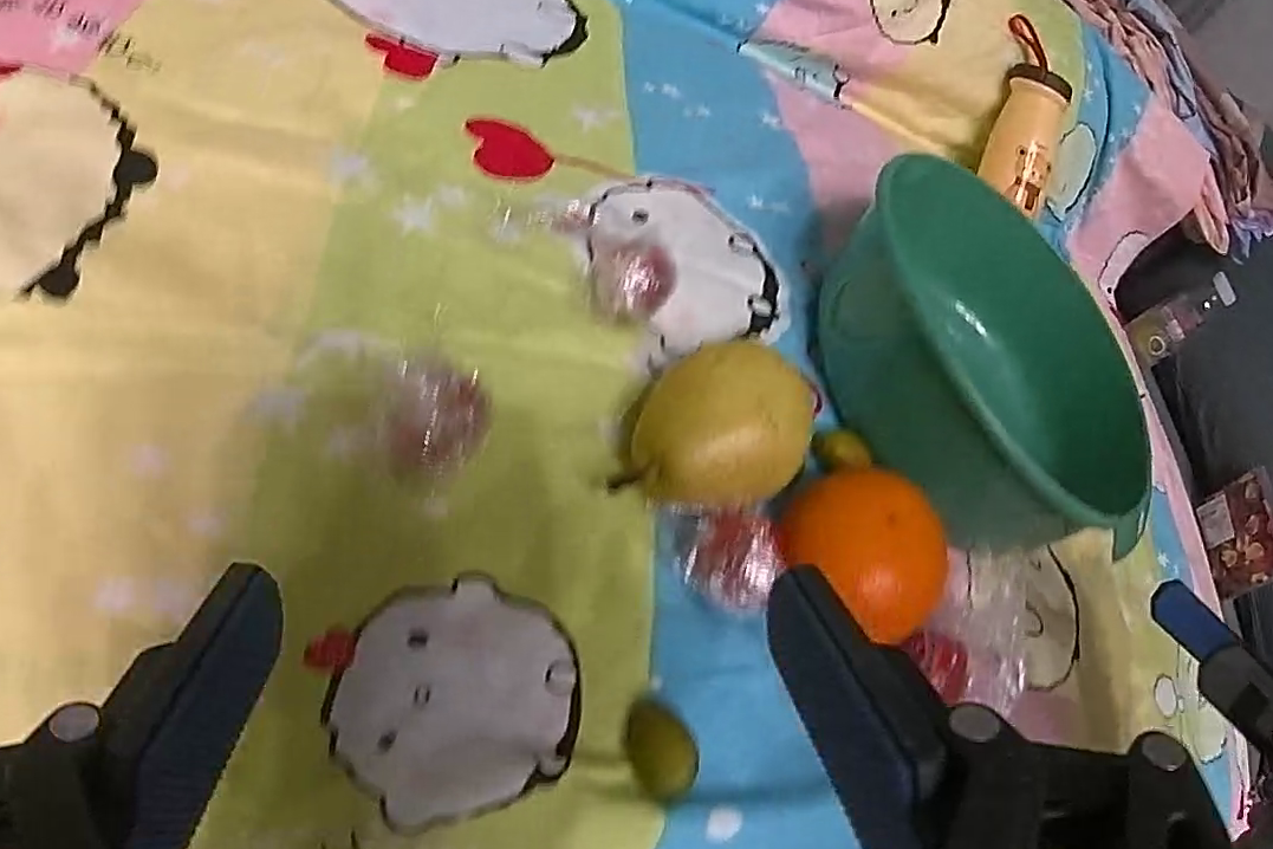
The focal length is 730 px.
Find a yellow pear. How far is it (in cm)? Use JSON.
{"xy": [723, 422], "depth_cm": 21.2}
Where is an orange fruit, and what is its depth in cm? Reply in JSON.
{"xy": [869, 529], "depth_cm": 21.0}
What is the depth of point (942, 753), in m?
0.07
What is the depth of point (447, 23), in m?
0.34
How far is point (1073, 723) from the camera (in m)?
0.25
